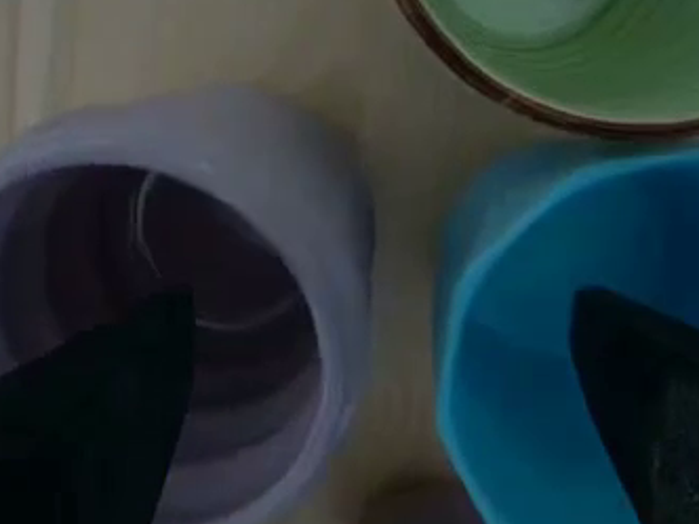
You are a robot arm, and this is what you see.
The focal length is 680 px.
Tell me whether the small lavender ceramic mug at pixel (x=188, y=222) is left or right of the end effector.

Left

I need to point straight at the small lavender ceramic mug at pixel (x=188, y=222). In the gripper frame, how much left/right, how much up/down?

2.3in left, 1.0in down

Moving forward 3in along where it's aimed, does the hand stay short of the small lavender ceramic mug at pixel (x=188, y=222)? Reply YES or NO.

YES

